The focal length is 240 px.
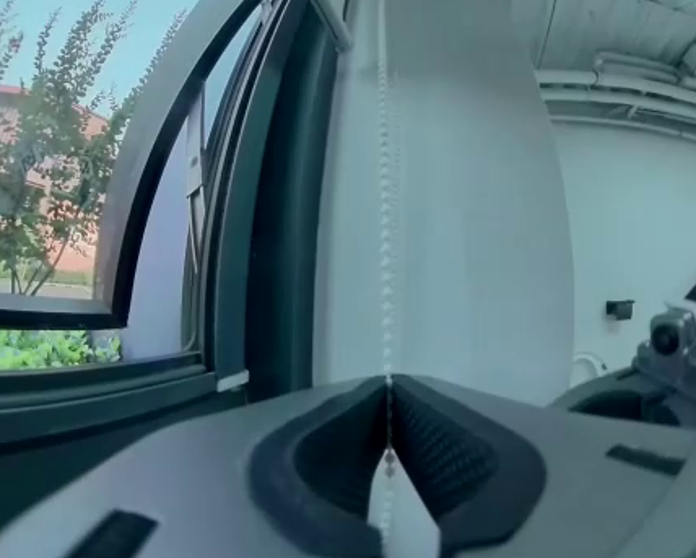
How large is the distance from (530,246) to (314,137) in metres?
0.225

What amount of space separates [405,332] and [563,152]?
7.228ft

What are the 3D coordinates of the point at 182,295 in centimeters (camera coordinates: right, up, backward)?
(-19.4, -2.1, -26.8)

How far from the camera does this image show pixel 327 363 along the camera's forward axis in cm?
23.0

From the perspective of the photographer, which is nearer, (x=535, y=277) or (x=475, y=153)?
(x=535, y=277)

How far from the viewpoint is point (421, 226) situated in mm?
200

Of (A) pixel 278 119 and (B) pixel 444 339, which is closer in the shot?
(B) pixel 444 339

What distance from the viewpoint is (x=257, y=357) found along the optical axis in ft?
0.711

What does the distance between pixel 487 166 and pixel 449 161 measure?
0.034 metres

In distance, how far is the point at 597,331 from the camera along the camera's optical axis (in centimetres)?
117.9

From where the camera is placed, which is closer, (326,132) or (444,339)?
(444,339)

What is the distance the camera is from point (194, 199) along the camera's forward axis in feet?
0.775

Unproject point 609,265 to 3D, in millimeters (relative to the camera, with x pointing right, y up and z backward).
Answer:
(1836, 53, -1166)

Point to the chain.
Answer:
(384, 170)

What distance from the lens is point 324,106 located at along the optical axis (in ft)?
0.766

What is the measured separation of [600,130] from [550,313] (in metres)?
2.471

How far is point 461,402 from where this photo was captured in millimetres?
74

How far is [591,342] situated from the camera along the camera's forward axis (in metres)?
1.192
